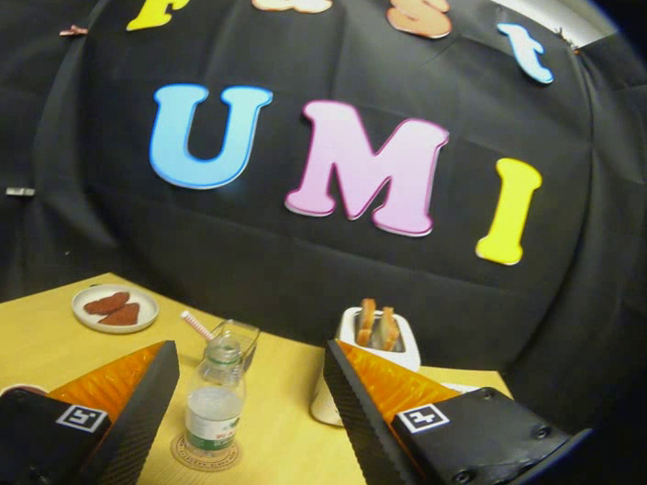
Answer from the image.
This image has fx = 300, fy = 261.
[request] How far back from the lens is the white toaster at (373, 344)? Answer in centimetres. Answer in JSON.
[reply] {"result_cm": 43.0}
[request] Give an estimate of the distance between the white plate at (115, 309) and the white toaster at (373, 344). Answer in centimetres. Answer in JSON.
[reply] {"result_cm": 55.2}
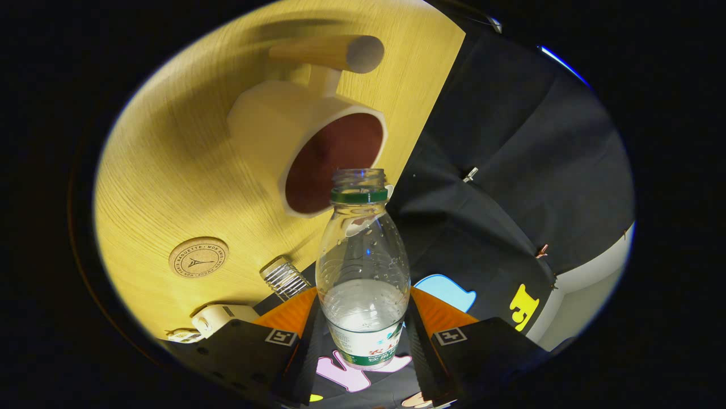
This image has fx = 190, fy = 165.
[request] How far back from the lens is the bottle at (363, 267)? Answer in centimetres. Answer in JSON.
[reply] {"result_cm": 9.4}
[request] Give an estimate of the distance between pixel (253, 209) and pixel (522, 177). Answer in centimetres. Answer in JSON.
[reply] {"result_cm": 112.4}
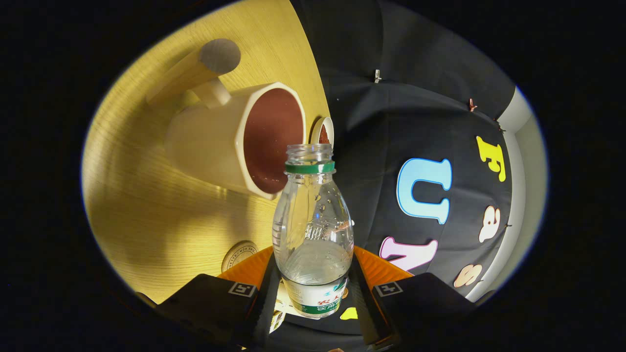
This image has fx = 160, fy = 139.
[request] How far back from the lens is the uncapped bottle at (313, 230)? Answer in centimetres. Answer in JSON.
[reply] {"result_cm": 9.4}
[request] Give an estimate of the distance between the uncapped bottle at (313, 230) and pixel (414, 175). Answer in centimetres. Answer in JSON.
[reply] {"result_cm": 69.6}
